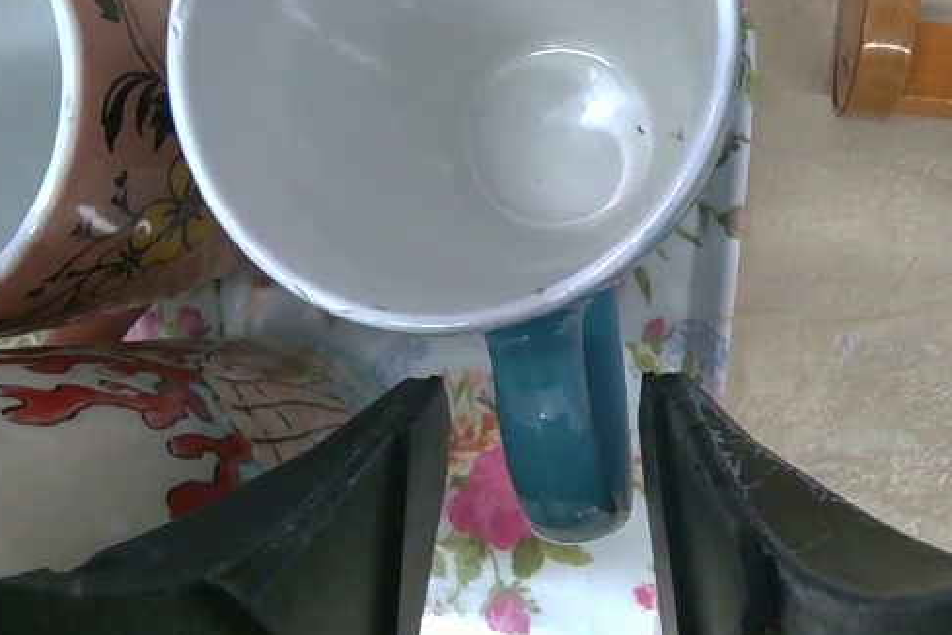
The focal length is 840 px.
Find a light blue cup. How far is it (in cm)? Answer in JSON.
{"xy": [489, 94], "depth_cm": 21.0}
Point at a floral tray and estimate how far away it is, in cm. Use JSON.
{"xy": [540, 622], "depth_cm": 21.6}
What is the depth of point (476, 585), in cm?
21.8
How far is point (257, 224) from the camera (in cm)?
12.0
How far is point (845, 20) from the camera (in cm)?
19.4
